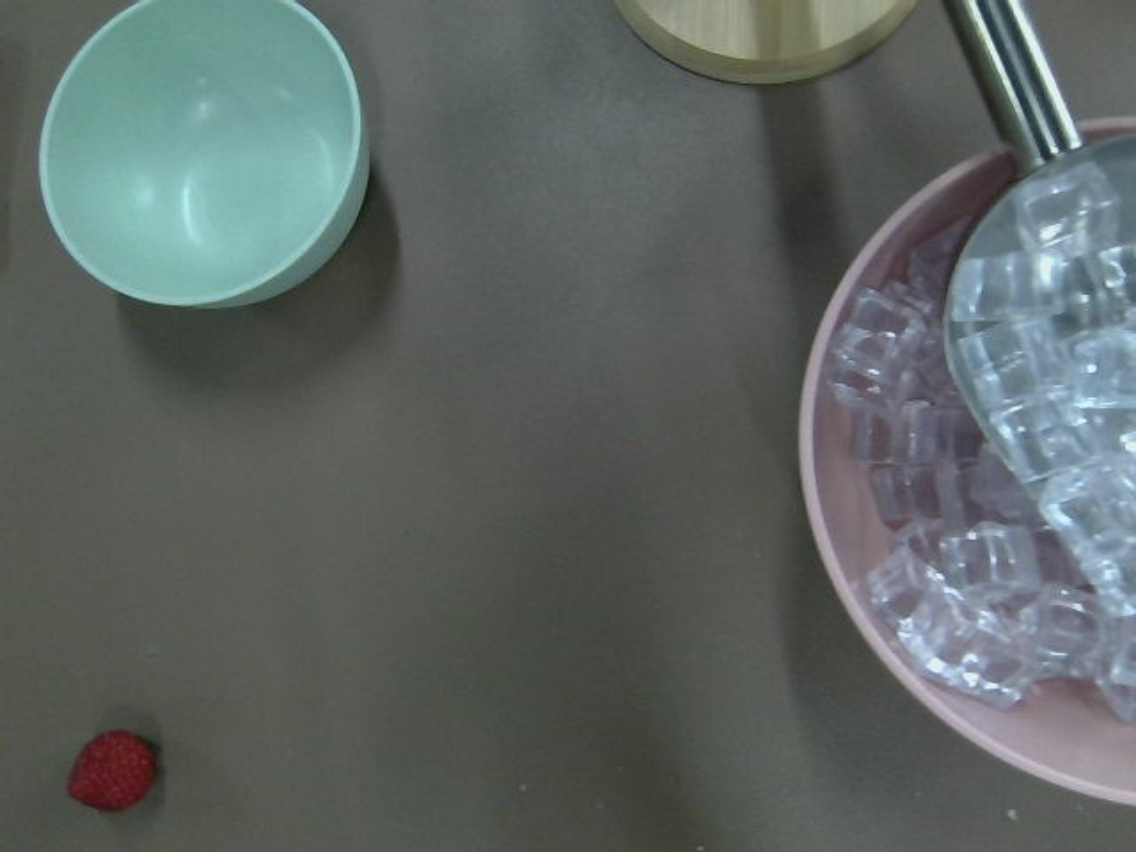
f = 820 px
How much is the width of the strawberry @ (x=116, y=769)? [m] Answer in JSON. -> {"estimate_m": 0.031}
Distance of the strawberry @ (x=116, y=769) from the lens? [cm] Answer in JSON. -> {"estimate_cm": 33.1}
